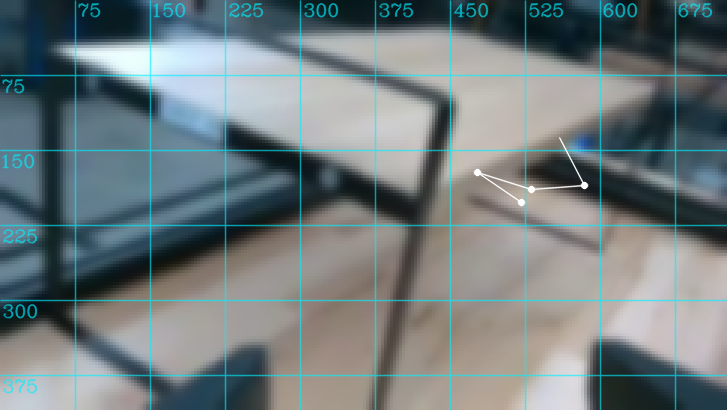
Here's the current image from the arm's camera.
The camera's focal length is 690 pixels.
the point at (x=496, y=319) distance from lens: 46.5 centimetres
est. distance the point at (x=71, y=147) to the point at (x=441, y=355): 272.6 centimetres
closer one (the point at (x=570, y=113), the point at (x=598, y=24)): the point at (x=570, y=113)
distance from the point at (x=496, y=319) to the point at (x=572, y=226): 23.2 centimetres
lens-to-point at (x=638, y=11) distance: 318.1 centimetres
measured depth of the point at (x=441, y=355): 41.1 centimetres
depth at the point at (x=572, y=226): 66.1 centimetres
